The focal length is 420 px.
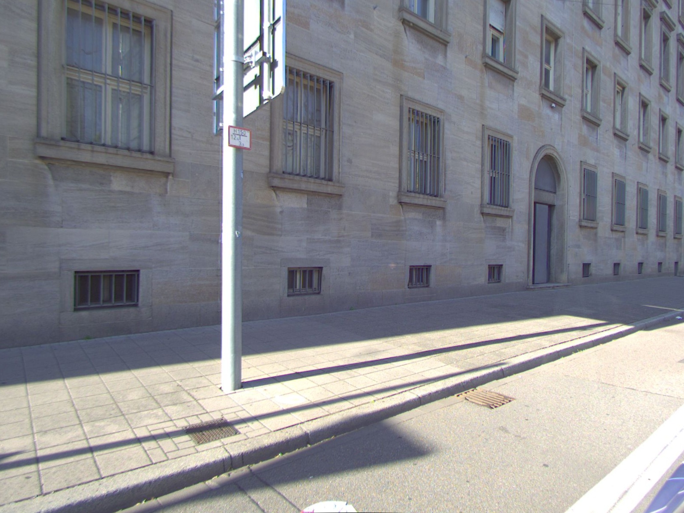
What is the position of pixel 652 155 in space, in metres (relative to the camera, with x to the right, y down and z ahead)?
(15.83, -4.96, 21.06)

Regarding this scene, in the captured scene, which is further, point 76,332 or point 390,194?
point 390,194

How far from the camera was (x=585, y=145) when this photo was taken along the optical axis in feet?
52.5

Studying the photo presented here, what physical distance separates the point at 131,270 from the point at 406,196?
5934mm

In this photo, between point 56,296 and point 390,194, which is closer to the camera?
point 56,296

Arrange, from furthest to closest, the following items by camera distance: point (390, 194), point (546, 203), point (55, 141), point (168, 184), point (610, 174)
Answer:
point (610, 174), point (546, 203), point (390, 194), point (168, 184), point (55, 141)

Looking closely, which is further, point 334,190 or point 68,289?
point 334,190

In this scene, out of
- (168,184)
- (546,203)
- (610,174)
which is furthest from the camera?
(610,174)

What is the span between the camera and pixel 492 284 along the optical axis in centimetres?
1221

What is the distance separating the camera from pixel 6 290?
543 centimetres

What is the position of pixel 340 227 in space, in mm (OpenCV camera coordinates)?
(-14, -582, 8707)

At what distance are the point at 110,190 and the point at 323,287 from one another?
13.3 ft

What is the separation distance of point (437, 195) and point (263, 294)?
515 cm

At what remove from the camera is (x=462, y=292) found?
444 inches

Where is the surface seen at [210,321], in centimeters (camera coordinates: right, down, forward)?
(-215, 102, 703)

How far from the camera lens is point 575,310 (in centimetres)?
966

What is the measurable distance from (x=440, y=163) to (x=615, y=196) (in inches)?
475

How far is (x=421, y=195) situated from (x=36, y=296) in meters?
7.57

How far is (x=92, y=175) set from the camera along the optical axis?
5.98 meters

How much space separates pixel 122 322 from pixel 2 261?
159 centimetres

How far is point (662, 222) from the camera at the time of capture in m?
22.3

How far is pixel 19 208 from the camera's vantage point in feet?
18.0

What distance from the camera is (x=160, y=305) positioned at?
6562 millimetres
